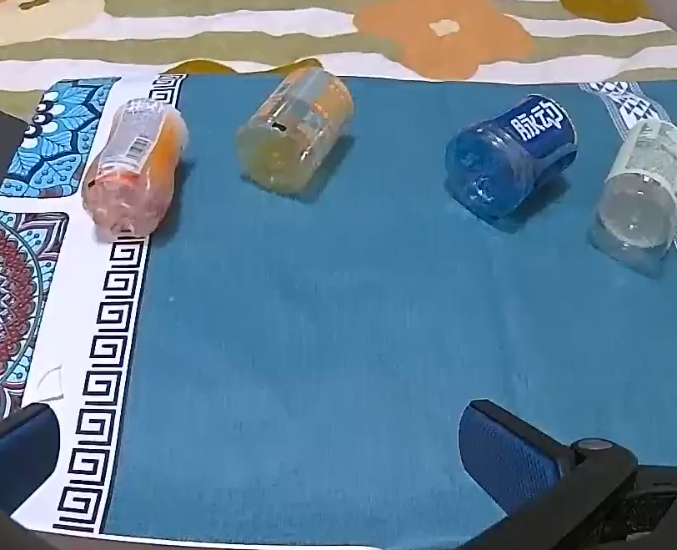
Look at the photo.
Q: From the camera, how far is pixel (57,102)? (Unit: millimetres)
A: 491 millimetres.
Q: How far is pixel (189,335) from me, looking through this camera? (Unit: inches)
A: 14.2 inches.
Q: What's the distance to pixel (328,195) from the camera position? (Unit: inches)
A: 17.2 inches.
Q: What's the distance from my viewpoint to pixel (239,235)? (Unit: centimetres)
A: 41.1 centimetres.
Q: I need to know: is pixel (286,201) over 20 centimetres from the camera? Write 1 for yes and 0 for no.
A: 1
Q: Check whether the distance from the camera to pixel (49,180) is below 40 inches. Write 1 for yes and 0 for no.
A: 1
